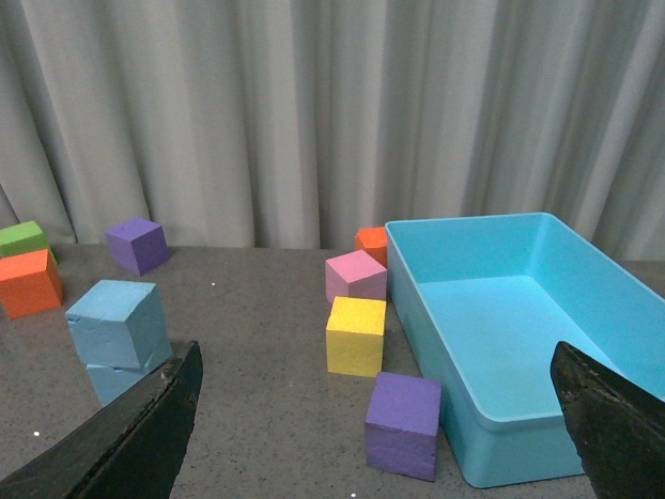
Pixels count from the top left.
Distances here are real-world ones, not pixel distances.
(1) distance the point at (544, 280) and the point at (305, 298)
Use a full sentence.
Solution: In the real scene, the point at (544, 280) and the point at (305, 298) are separated by 336 mm, point to point.
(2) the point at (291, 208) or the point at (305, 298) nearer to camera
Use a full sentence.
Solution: Between the point at (305, 298) and the point at (291, 208), the nearer to the camera turns out to be the point at (305, 298).
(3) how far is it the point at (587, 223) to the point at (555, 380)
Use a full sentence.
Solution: The direct distance between the point at (587, 223) and the point at (555, 380) works out to 701 mm.
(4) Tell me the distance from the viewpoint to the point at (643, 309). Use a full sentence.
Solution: The z-distance from the camera to the point at (643, 309) is 431 mm.
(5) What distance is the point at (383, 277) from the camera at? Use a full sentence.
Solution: The distance between the lens and the point at (383, 277) is 538 mm.
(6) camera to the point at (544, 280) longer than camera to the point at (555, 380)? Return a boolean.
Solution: True
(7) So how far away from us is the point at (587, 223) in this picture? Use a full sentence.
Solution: The depth at the point at (587, 223) is 692 mm.
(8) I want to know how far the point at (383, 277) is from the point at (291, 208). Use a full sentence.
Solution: From the point at (383, 277) to the point at (291, 208) it is 228 mm.
